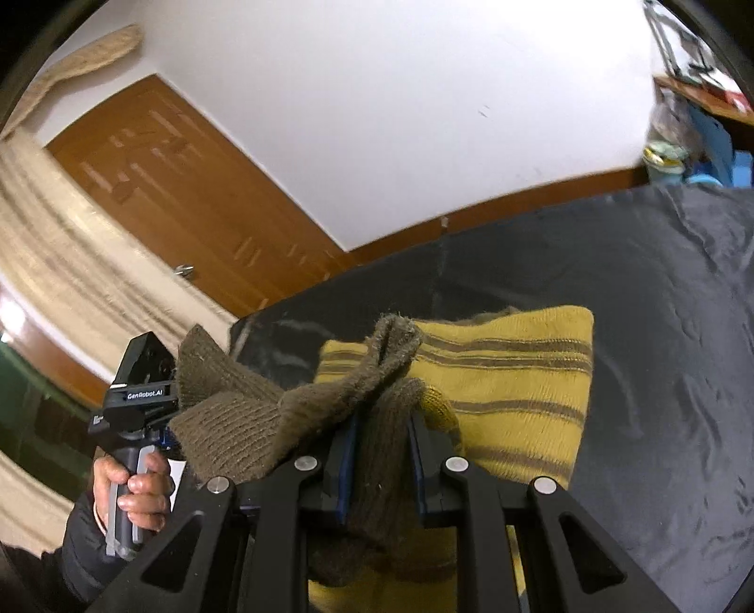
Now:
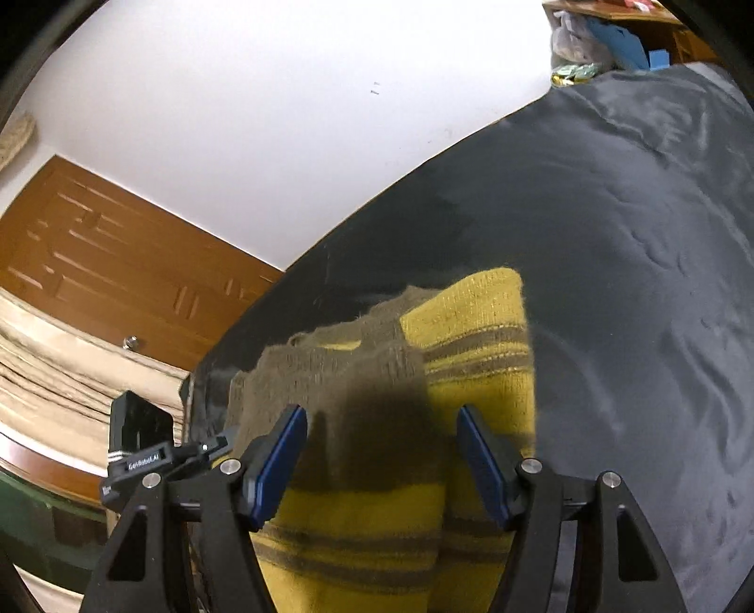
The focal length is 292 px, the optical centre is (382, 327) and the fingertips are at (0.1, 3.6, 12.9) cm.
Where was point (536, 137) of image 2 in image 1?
[627, 218]
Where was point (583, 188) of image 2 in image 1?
[650, 268]
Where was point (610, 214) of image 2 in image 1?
[663, 292]
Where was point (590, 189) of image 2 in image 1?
[655, 271]
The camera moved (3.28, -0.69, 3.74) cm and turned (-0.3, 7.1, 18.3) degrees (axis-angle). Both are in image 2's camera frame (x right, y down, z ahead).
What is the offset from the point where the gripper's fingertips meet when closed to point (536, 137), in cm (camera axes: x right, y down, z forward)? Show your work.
In image 1: (627, 218)
Lens distortion: too large to triangulate
Depth by eye ≈ 17.9 cm
Right of the camera ≈ 12.8 cm
Down from the camera ≈ -15.9 cm
Offset = (right, down, depth) - fingertips = (12.8, -15.9, 17.9) - (0.1, 3.6, 12.9) = (12.7, -19.5, 5.0) cm
Between the fingers? no
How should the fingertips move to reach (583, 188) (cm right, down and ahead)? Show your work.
In image 1: (650, 268)
Lens distortion: too large to triangulate
Depth by eye ≈ 14.3 cm
Right of the camera ≈ 13.4 cm
Down from the camera ≈ -9.3 cm
Offset = (right, down, depth) - fingertips = (13.4, -9.3, 14.3) - (0.1, 3.6, 12.9) = (13.3, -12.9, 1.4) cm
Between the fingers? no
